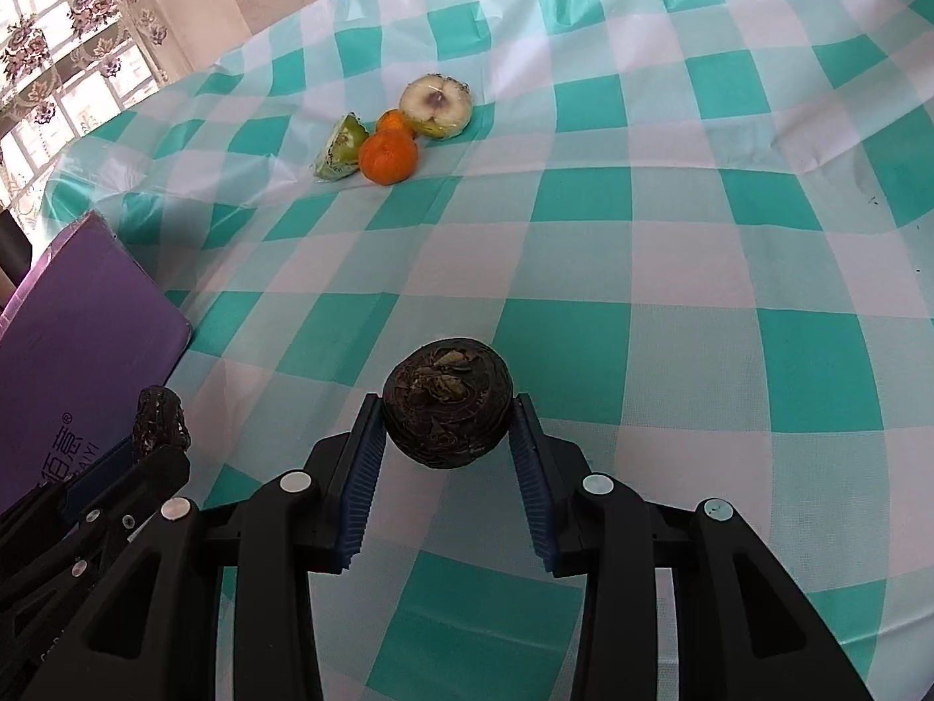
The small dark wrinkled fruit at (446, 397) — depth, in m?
0.112
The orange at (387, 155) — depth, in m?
0.279
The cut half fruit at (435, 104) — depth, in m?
0.318
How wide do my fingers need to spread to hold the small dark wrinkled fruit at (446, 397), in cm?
3.9
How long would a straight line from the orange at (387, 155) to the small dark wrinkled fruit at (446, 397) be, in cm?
21.9
